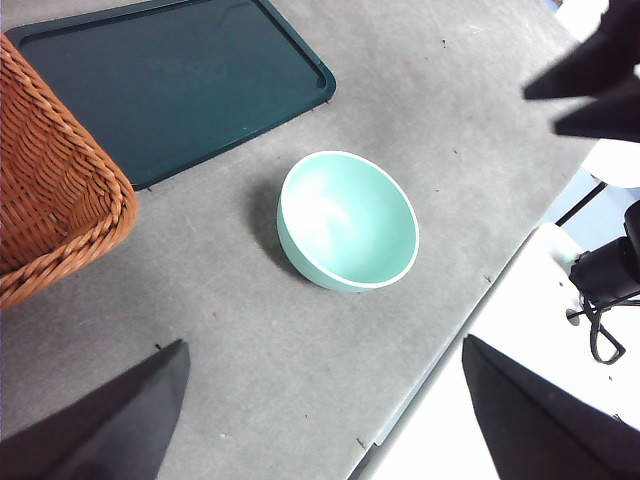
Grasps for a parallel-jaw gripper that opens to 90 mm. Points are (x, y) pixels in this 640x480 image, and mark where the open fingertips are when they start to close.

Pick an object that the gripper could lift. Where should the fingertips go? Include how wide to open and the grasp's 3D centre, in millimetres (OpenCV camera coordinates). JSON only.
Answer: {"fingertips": [[356, 254], [398, 306]], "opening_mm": 55, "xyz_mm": [41, 33, 374]}

